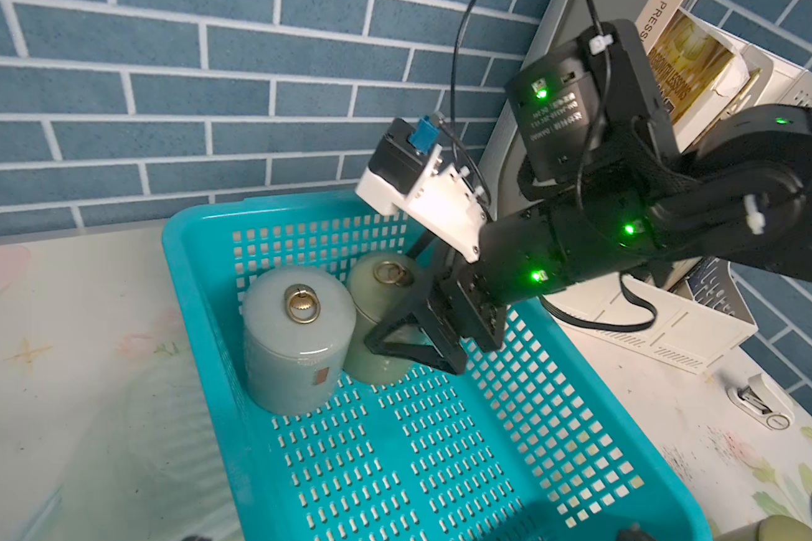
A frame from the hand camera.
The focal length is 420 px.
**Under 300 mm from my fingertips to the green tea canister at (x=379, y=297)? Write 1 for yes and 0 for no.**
1

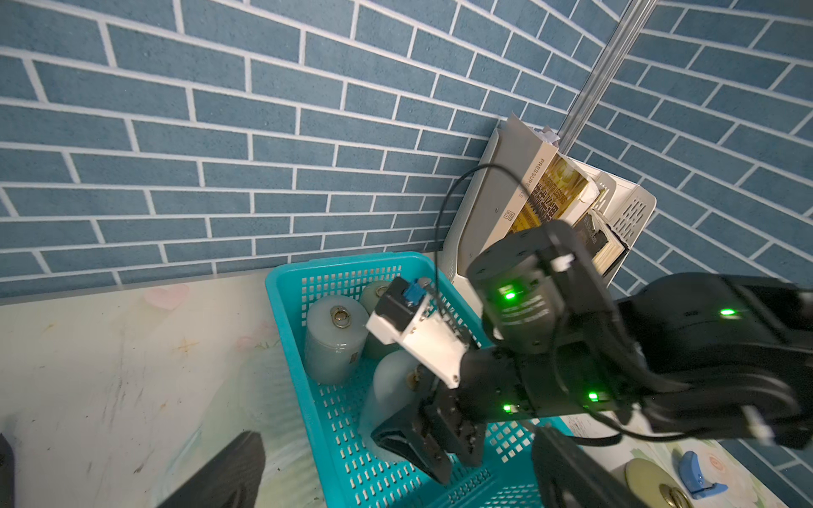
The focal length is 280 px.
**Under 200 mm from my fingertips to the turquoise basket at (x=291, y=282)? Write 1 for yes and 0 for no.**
0

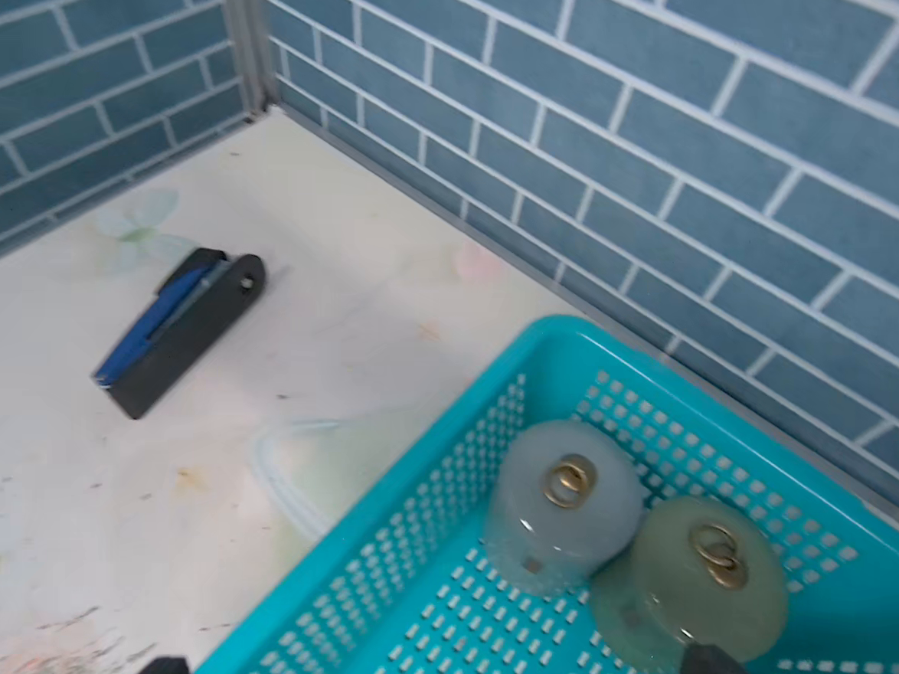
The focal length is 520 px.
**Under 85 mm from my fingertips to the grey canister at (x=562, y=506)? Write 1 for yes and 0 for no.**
0

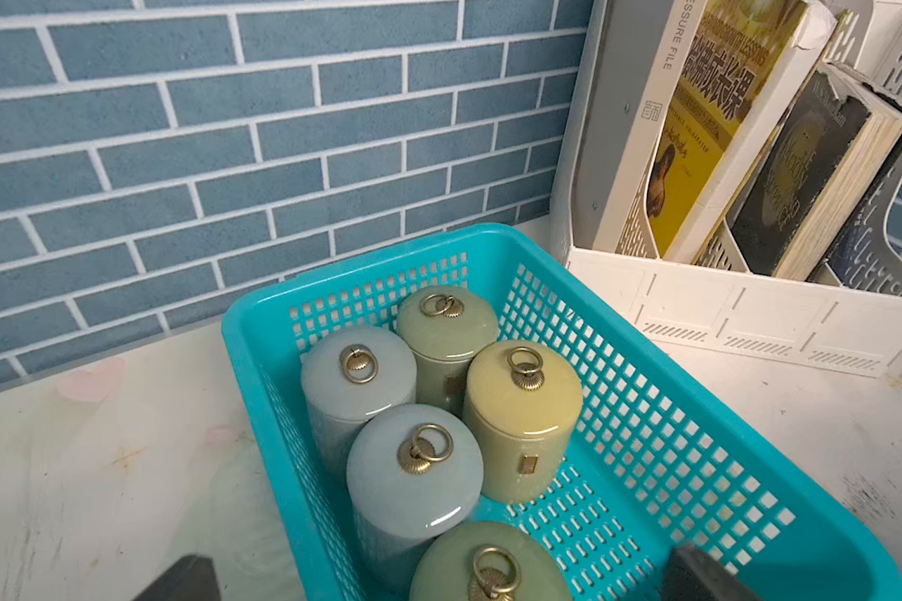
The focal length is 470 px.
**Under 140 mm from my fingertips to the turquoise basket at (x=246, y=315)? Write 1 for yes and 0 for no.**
0

